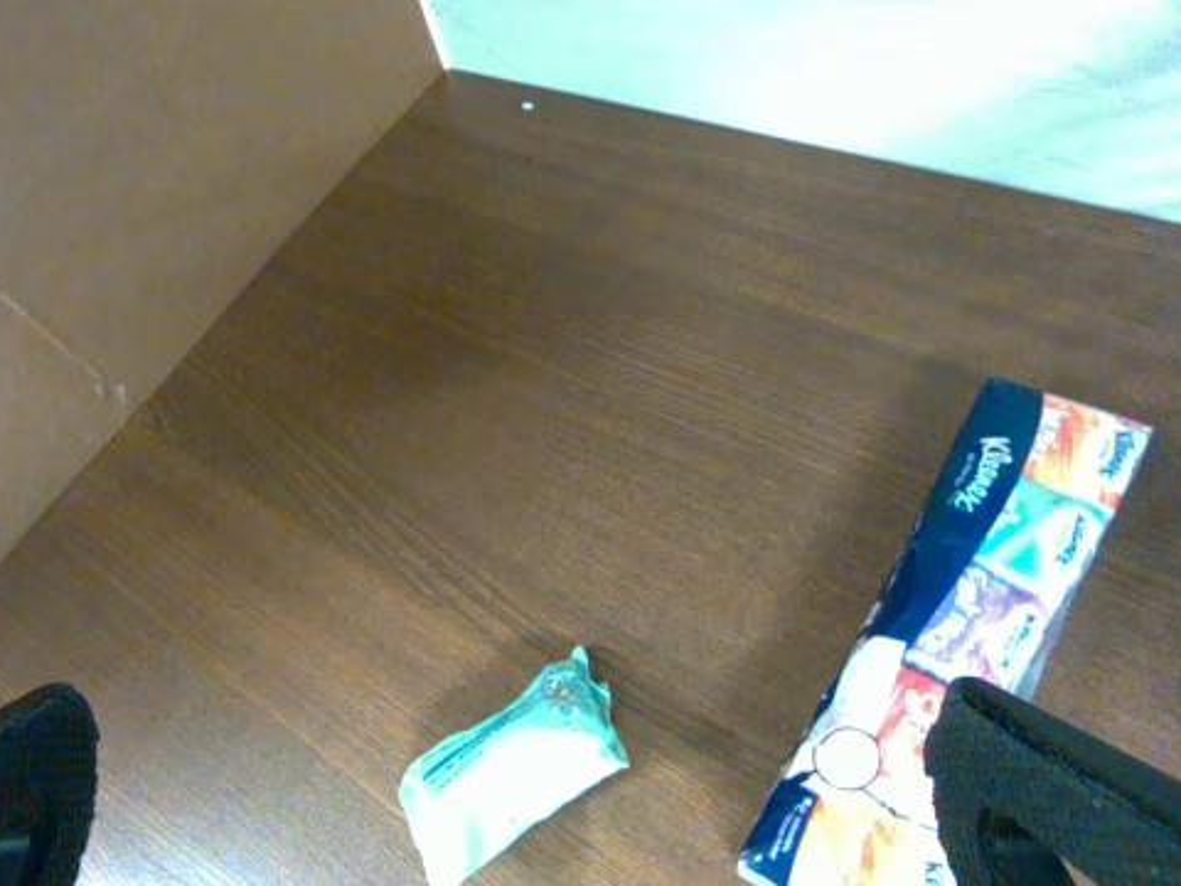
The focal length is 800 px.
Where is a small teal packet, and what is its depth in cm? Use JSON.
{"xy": [505, 771], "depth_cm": 36.7}
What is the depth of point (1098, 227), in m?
0.491
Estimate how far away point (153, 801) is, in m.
0.447
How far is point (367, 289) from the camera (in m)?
0.615
